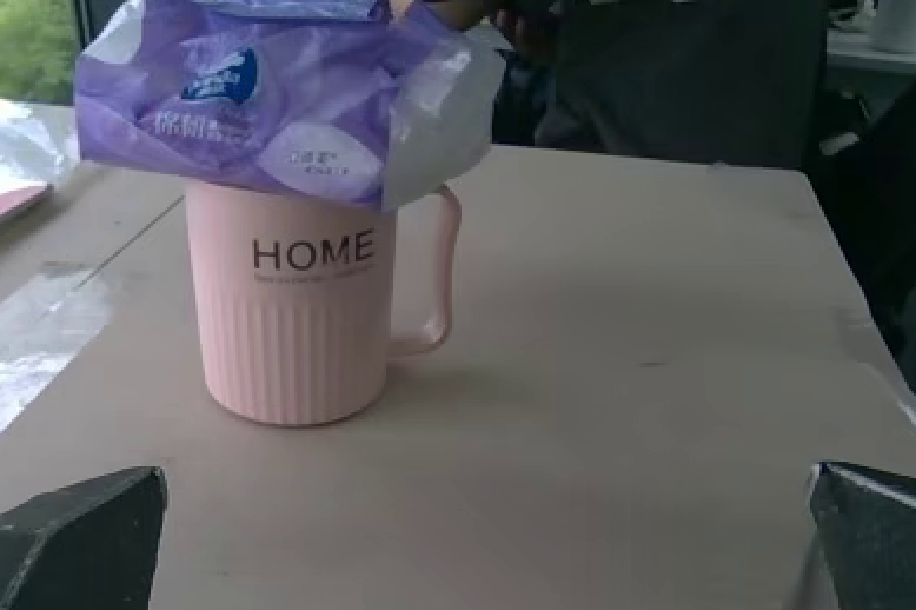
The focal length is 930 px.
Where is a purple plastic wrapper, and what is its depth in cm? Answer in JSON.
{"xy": [288, 95], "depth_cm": 28.3}
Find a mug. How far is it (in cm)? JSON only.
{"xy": [293, 274], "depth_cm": 32.3}
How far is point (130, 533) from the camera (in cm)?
8.8
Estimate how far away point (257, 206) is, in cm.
30.6
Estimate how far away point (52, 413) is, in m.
0.368
